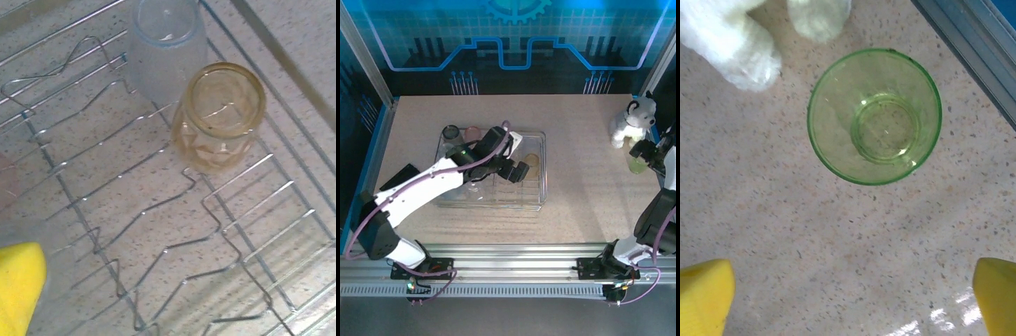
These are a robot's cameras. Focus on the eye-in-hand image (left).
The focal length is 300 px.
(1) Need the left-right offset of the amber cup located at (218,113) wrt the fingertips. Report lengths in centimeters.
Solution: It comes to 1.7 cm right.
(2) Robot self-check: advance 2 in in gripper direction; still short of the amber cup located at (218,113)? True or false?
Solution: True.
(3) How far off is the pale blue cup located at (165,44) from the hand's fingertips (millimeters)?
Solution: It's 156 mm.
